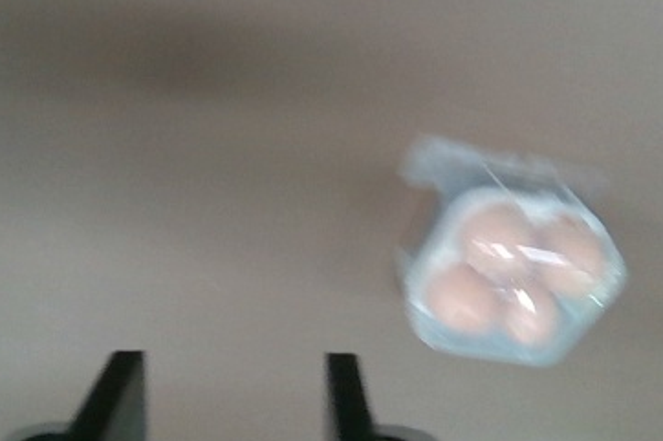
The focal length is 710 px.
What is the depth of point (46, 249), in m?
0.410
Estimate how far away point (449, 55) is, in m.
0.381
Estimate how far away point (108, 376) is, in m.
0.146
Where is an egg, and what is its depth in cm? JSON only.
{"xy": [462, 299], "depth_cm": 40.8}
